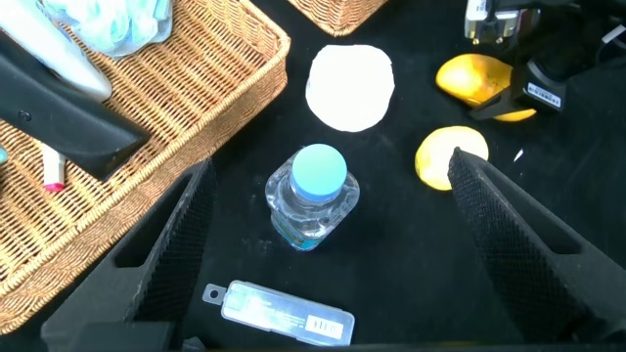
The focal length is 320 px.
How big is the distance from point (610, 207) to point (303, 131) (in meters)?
0.375

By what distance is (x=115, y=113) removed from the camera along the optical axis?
0.288 m

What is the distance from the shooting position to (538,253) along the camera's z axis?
0.077 m

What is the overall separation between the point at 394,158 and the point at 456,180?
24.7 centimetres

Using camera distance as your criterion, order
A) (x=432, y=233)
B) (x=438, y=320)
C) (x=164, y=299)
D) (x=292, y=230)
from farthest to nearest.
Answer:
1. (x=432, y=233)
2. (x=438, y=320)
3. (x=292, y=230)
4. (x=164, y=299)

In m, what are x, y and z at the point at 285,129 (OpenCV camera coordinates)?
(-0.025, -0.052, 0.364)

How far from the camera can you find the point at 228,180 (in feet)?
1.120

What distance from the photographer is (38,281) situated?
0.260 m

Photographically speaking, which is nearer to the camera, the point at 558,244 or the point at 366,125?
the point at 558,244

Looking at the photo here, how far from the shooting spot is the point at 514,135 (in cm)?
38.9

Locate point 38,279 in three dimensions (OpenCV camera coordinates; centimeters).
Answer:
(-22.1, 8.6, 25.8)

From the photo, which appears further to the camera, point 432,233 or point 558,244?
point 432,233

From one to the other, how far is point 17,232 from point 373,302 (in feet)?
1.162

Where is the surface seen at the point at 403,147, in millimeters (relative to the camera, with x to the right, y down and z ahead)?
(113, -32, 369)

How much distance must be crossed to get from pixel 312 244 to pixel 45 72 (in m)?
0.273

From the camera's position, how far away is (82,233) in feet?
0.851

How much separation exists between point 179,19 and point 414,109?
30.7 cm

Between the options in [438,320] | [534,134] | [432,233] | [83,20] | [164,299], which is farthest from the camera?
[534,134]

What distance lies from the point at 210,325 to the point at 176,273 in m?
0.245

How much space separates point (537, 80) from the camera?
0.293 meters

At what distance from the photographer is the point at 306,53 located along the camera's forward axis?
1.309 ft

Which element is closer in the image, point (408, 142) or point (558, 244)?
point (558, 244)

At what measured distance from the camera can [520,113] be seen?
364 mm
